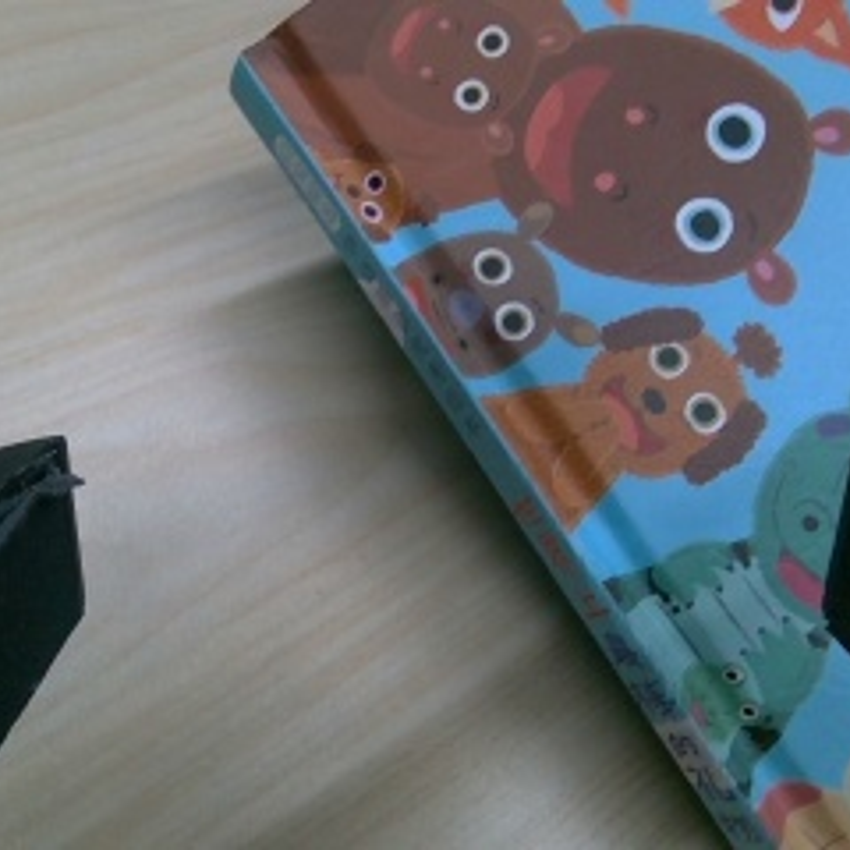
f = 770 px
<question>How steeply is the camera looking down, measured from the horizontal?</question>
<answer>55 deg</answer>
